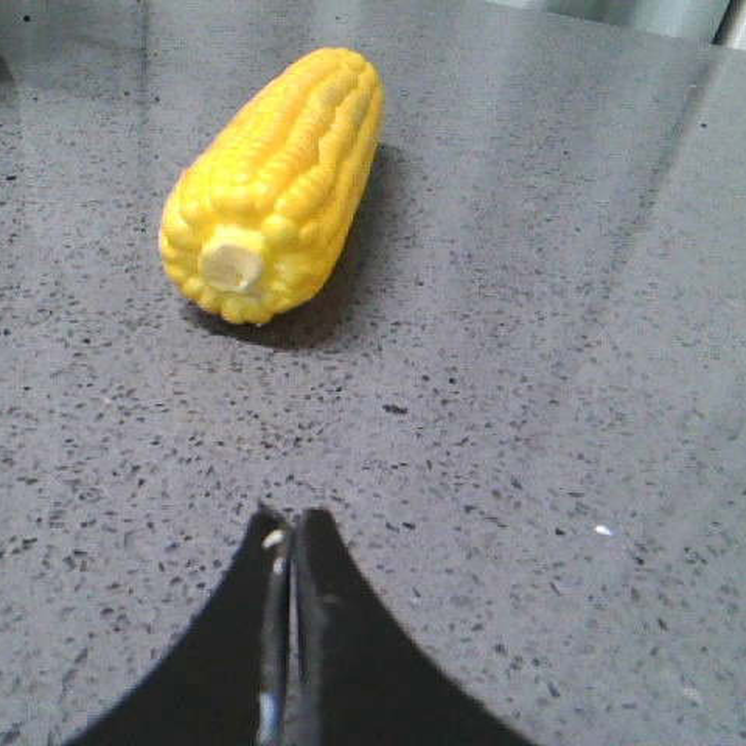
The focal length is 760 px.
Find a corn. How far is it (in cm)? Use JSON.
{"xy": [278, 177], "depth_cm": 19.4}
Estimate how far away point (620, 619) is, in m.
0.158
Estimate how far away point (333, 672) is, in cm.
7.2
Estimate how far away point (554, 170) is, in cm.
34.1
